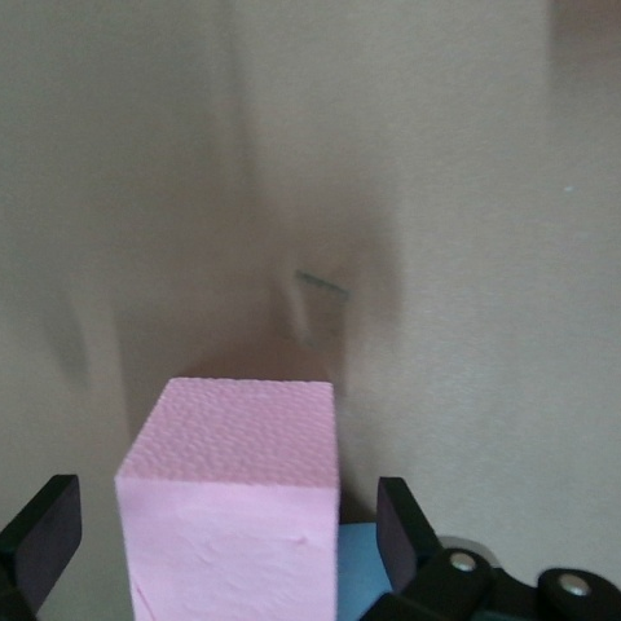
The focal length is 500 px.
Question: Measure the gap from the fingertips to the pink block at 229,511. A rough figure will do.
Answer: 4 centimetres

